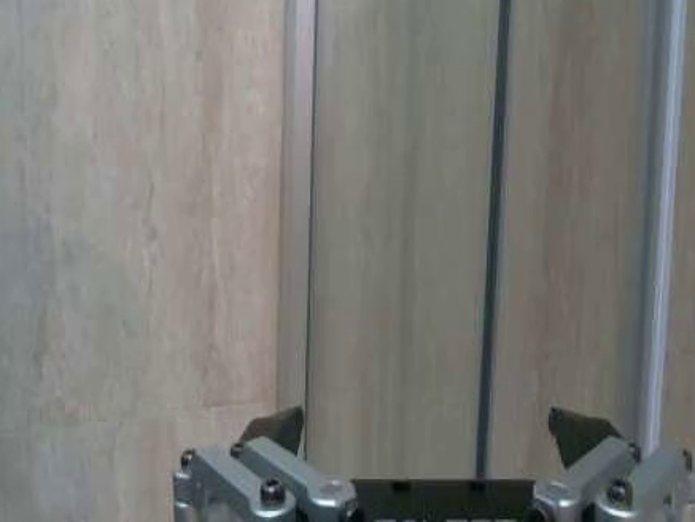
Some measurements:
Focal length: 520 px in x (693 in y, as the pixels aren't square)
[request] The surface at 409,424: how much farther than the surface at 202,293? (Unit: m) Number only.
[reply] 0.100
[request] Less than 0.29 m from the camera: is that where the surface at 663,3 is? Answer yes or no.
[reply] Yes.
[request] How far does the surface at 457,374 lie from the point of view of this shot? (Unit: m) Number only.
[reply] 0.737
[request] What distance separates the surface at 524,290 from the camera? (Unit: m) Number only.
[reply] 0.770
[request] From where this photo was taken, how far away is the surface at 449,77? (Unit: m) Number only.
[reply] 0.689
